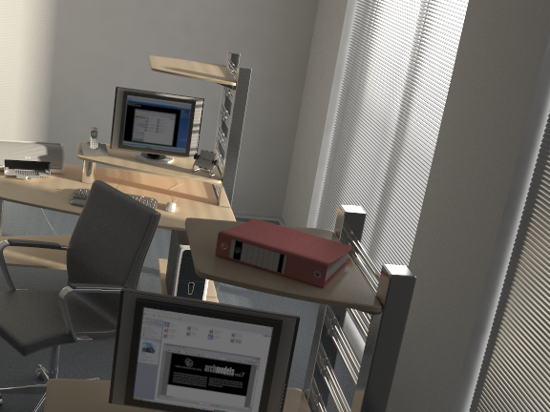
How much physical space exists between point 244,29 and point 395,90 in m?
1.98

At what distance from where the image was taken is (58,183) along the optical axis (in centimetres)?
494

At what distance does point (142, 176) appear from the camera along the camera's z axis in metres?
5.31

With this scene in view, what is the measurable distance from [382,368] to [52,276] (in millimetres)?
3625

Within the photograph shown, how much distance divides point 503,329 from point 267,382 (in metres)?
1.35

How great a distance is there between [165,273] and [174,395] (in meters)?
2.95

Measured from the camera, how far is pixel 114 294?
3.90 m

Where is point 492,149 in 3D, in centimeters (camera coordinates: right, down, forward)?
(91, -24, 353)

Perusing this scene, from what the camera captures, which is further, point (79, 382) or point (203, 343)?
point (79, 382)

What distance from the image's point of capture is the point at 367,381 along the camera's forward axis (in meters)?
2.27

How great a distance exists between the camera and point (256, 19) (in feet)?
21.5

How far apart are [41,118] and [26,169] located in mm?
1564

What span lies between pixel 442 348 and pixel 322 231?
1.43 metres

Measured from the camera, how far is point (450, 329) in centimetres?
377

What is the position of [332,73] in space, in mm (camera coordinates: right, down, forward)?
(411, -939, 6015)

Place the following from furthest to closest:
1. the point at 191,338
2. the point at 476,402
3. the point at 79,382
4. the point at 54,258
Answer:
the point at 54,258 → the point at 476,402 → the point at 79,382 → the point at 191,338

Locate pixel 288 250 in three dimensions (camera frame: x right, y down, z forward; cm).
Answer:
(4, 12, 228)

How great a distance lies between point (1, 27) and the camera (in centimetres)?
624

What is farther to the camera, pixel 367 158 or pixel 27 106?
pixel 27 106

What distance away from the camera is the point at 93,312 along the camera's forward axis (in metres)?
4.01

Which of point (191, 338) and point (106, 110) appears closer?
point (191, 338)

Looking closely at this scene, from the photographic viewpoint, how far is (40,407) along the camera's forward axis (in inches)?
155

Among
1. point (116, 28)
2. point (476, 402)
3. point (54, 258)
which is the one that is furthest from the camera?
point (116, 28)
